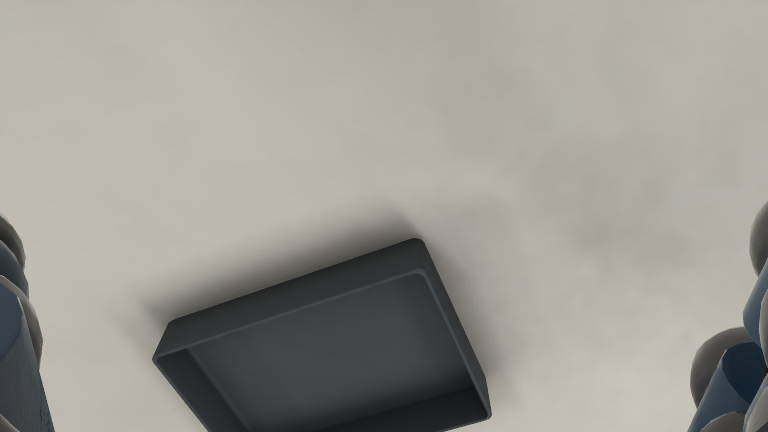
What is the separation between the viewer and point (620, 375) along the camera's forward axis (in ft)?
1.461

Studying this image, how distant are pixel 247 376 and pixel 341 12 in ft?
0.840

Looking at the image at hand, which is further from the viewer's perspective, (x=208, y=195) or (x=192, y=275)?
(x=192, y=275)

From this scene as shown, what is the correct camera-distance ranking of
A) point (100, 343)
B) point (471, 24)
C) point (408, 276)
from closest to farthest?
point (471, 24)
point (408, 276)
point (100, 343)

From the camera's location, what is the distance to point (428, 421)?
1.426 ft

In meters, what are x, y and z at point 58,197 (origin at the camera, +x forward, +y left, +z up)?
(0.378, 0.191, 0.011)

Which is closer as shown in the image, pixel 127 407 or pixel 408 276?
pixel 408 276

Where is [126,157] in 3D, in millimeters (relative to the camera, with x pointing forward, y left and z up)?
(365, 145, 33)

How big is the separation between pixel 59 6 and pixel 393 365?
29.1 centimetres

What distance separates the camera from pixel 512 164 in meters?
0.364

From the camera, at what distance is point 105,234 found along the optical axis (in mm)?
391

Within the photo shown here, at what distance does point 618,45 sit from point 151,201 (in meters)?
0.273

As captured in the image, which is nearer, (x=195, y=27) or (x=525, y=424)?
(x=195, y=27)

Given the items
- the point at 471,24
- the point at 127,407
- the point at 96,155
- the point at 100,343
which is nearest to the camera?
the point at 471,24

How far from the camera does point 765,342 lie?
0.085 m

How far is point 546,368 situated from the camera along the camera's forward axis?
44.3 centimetres

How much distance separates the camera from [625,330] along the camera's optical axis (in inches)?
16.72

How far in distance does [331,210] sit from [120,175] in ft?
0.401

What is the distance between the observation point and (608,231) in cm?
38.6

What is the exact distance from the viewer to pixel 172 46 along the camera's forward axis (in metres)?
0.332

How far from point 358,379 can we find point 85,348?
0.186 m

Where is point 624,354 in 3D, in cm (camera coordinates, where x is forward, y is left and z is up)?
(43.5, -16.2, -9.3)

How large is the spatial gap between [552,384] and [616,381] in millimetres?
44
